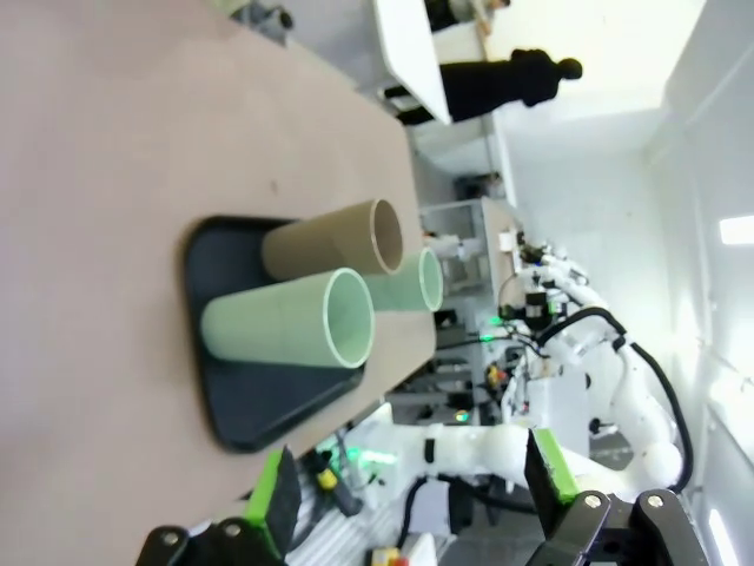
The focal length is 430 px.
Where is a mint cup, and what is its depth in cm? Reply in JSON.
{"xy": [315, 318], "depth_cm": 34.6}
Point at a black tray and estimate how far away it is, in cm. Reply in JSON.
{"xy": [255, 401], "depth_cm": 47.5}
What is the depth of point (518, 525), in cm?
368.9
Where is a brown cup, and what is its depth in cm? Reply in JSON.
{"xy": [357, 236], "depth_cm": 44.6}
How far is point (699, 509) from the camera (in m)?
3.154
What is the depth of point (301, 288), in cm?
36.7
